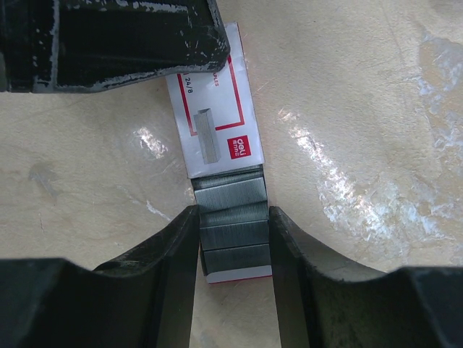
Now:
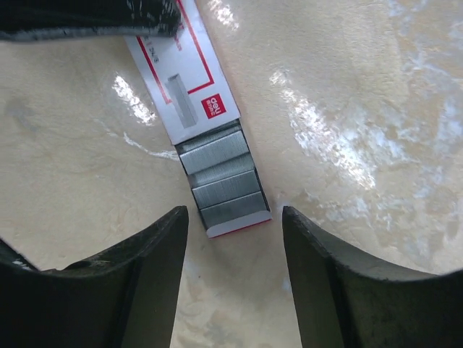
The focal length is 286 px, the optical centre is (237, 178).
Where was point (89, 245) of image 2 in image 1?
hidden
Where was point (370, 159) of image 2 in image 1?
[401, 235]
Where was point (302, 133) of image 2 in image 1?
[330, 207]
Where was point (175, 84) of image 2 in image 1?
moved
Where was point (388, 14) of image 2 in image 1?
[418, 93]
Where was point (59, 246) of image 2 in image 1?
hidden
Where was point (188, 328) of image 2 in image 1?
out of view
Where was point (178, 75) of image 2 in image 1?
moved
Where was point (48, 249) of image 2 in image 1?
hidden
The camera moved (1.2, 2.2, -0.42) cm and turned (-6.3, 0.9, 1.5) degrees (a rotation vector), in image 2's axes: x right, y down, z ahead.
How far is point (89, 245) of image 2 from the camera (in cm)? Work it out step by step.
In image 1: hidden, so can't triangulate
Estimated depth: about 17.5 cm
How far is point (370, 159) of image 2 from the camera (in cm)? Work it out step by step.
In image 1: (401, 235)
Lens distortion: small
Corrected for the turn = (401, 235) rotated by (6.3, -0.9, -1.5) degrees = (394, 198)
Disparity in y = 198 - 159 = 39 px
Pixels from centre = 198 - 178 = 20 px
Depth = (focal length * move down - pixels from centre * move ahead) / disparity = (286 * 2.2 - 20 * (-0.42)) / 39 = (629.2 - (-8.4)) / 39 = 637.6 / 39 = 16.3 cm
